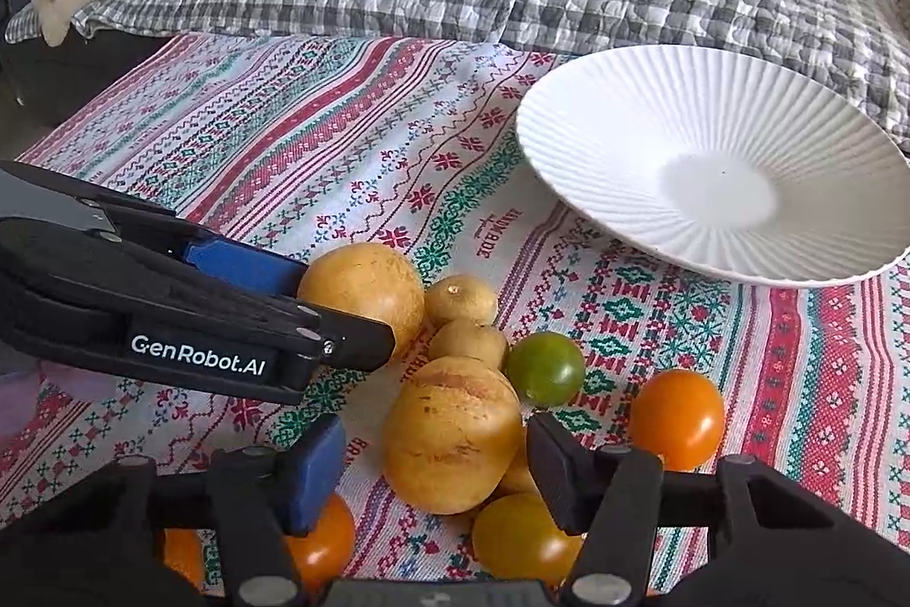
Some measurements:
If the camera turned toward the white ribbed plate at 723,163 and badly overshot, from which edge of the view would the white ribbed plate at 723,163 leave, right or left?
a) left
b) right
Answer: a)
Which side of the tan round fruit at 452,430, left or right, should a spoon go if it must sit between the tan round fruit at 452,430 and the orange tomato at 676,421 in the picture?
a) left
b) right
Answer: b)
